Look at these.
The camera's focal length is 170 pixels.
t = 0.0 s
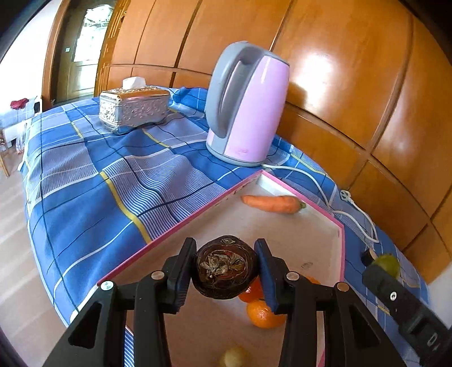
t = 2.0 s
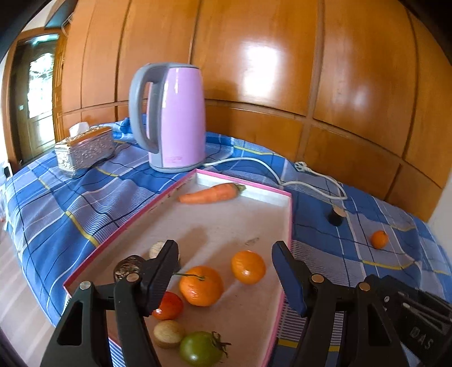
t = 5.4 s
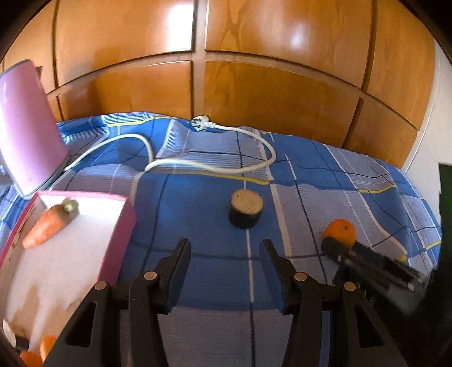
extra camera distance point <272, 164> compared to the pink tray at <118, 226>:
13.2 centimeters
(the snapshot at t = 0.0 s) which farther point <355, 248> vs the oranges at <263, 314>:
point <355, 248>
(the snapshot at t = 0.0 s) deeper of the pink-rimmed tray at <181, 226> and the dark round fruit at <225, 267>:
the pink-rimmed tray
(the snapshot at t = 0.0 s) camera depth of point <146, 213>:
18.0 centimeters
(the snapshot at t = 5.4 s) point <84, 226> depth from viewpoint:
14.8 centimeters
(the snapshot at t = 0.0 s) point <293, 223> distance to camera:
26.4 centimeters
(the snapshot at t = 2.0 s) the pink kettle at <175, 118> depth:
31.7 centimeters
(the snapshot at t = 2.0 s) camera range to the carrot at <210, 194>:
28.2 centimeters
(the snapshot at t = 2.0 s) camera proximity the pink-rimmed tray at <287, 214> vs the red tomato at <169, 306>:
the red tomato
